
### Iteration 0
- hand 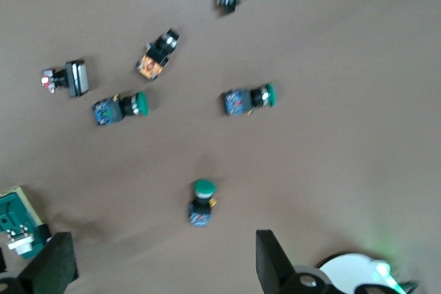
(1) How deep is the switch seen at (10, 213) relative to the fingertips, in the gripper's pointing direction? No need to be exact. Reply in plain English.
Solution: Still 0.31 metres.

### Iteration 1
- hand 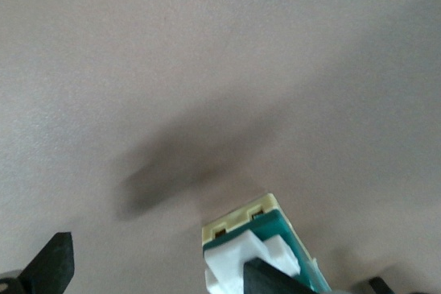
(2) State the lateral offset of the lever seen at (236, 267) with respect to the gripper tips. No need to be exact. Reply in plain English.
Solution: It's 0.03 metres right.

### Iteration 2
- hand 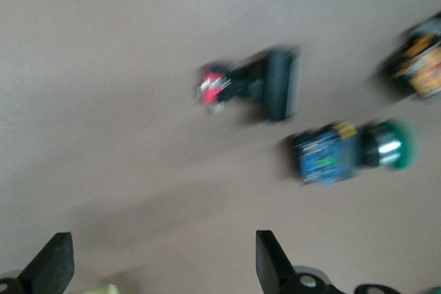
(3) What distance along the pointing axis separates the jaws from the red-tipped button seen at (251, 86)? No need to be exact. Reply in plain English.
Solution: 0.06 metres from the fingertips.
